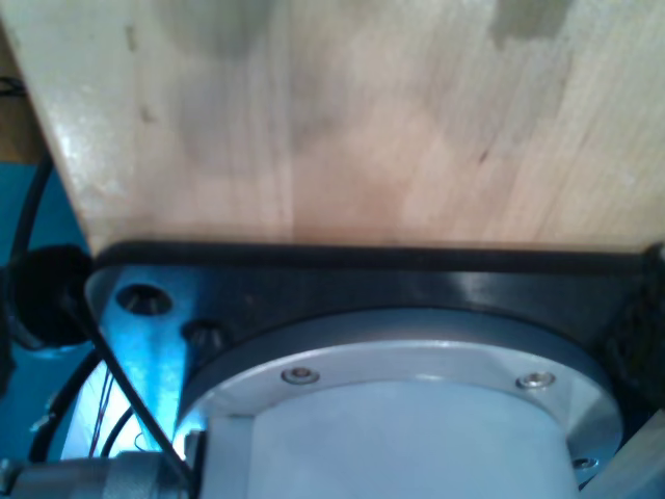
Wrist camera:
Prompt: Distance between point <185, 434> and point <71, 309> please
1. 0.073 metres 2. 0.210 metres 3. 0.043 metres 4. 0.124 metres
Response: 3

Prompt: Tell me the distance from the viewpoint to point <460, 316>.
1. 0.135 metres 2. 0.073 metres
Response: 1

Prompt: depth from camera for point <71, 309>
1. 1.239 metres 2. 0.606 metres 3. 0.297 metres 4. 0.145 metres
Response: 4

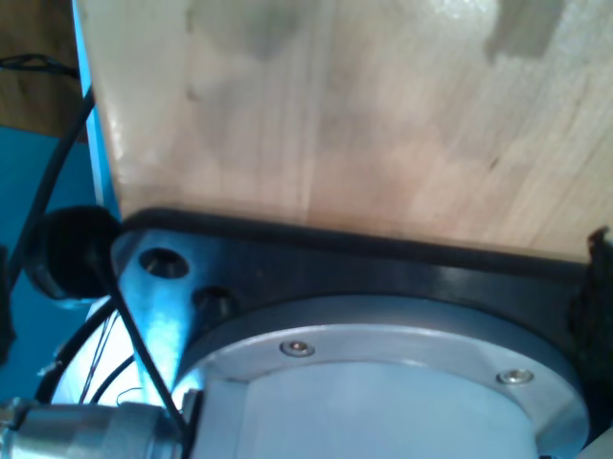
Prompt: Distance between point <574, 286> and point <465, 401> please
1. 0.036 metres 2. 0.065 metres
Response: 1

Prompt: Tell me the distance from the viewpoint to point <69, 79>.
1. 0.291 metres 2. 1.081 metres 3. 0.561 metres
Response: 2

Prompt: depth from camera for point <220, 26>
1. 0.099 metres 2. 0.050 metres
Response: 1

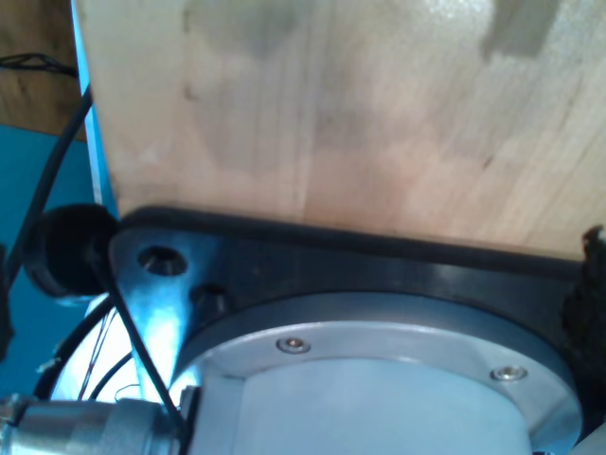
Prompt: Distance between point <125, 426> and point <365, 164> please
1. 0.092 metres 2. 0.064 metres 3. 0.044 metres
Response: 1

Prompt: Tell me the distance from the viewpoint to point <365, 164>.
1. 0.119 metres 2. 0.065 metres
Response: 1

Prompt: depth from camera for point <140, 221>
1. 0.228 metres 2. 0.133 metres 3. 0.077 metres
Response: 2

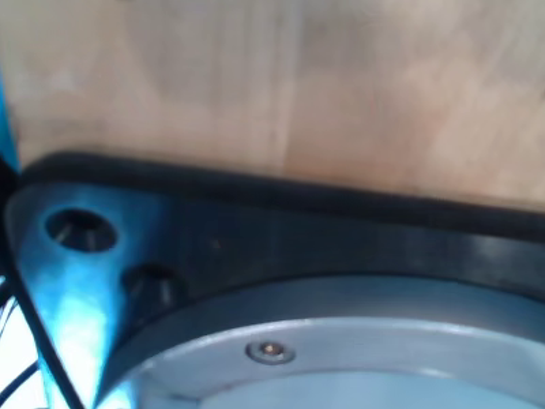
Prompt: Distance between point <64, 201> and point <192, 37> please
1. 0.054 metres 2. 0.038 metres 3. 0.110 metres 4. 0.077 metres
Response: 2

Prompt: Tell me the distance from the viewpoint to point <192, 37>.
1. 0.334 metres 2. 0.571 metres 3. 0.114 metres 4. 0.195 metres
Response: 3

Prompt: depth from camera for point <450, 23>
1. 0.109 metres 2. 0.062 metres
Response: 1

